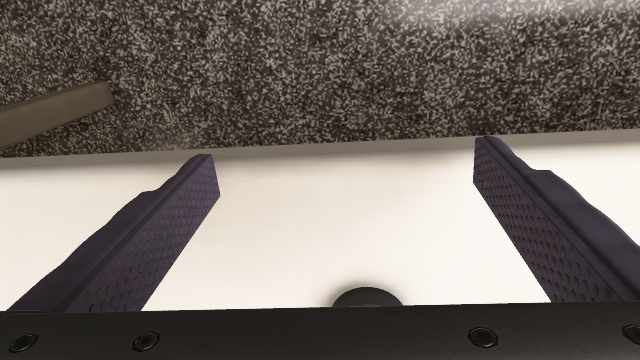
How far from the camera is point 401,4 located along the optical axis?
2.875 feet

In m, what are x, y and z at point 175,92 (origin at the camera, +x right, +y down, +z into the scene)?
(-0.351, -0.213, 1.004)

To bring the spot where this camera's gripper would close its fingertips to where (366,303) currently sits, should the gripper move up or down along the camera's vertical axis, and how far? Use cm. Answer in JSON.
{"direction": "down", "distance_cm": 8.3}

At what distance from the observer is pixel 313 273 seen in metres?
0.273

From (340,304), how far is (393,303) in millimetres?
34

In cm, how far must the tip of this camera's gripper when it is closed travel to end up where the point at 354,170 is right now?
3.6

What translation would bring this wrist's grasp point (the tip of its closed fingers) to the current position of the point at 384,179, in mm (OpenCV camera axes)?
(27, 6, 34)

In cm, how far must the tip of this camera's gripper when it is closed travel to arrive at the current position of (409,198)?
5.9

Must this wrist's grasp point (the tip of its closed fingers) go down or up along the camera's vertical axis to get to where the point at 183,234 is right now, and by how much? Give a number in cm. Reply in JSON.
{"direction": "down", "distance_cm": 2.9}

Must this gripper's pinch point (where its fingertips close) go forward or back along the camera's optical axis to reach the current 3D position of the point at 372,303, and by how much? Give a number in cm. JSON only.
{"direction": "forward", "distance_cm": 4.9}

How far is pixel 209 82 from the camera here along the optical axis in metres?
0.985

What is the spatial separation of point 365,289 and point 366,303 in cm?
1.4

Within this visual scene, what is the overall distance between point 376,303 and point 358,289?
18mm

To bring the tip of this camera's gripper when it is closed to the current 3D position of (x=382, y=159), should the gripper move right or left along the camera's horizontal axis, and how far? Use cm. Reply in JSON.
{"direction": "right", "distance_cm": 2.6}

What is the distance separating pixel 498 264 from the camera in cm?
25.6

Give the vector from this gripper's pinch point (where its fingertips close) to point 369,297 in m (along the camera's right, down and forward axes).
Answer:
(0.021, 0.081, 0.054)

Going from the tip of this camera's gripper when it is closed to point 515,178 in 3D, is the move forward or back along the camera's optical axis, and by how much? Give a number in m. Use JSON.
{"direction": "back", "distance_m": 0.058}

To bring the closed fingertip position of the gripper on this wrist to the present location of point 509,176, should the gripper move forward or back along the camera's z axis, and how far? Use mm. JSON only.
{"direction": "back", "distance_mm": 55}

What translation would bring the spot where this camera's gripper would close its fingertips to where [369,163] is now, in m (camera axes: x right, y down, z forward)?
(0.018, -0.004, 0.034)

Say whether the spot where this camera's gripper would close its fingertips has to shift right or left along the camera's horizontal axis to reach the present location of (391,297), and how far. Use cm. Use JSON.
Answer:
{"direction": "right", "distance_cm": 3.6}
